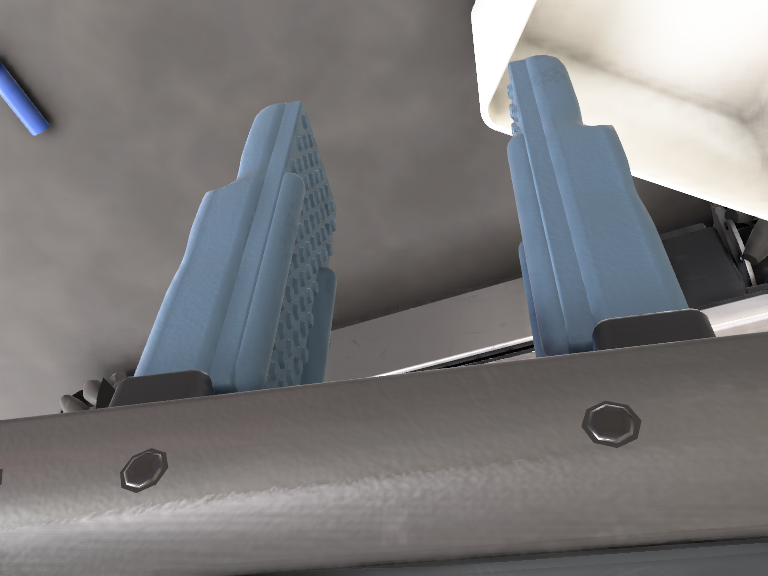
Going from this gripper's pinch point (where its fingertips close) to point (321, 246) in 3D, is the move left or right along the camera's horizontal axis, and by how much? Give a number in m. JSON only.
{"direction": "left", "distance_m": 0.019}

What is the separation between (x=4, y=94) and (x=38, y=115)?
0.070ft

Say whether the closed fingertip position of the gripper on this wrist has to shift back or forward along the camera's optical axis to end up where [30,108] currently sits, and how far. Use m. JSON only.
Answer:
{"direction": "forward", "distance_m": 0.283}

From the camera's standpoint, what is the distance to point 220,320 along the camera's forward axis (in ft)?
0.318

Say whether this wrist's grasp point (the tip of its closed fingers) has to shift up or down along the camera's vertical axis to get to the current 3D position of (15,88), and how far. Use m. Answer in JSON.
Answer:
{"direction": "up", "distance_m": 0.088}

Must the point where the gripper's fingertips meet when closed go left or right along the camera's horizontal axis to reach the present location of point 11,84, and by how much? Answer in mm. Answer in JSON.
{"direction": "left", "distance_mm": 228}

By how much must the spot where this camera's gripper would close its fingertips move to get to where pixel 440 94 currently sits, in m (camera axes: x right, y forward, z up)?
(0.027, 0.271, 0.083)

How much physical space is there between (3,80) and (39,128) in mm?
33

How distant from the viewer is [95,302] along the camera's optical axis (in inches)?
21.45

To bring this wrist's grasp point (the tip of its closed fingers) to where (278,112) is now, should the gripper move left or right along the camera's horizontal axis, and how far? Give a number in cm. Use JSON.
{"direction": "left", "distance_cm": 2.7}

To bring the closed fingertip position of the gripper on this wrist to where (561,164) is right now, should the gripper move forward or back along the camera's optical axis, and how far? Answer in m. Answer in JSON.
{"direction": "back", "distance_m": 0.044}

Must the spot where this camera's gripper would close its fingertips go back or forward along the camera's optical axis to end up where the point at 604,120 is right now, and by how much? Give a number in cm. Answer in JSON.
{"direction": "forward", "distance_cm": 19.3}

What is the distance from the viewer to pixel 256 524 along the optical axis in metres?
0.061

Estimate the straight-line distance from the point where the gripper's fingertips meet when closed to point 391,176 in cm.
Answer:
31.1

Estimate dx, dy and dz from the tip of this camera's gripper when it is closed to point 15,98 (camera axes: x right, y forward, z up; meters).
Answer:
(-0.227, 0.277, 0.082)

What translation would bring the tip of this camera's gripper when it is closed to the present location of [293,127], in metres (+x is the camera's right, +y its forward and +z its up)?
(-0.024, -0.014, 0.000)

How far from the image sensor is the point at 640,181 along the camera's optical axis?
0.450 meters

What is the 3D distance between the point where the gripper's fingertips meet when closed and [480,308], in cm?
27.5

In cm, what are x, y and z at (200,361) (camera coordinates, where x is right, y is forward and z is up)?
(-2.4, 9.1, -0.9)
